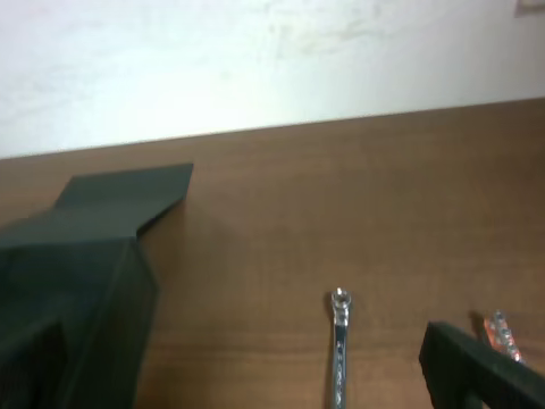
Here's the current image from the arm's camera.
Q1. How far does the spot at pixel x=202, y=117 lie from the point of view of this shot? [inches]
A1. 24.4 inches

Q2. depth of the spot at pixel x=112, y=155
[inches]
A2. 24.3 inches

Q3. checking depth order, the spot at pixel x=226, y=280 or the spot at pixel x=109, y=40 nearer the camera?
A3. the spot at pixel x=226, y=280

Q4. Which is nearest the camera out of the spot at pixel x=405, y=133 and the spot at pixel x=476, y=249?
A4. the spot at pixel x=476, y=249

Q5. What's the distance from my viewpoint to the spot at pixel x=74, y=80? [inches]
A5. 22.4 inches

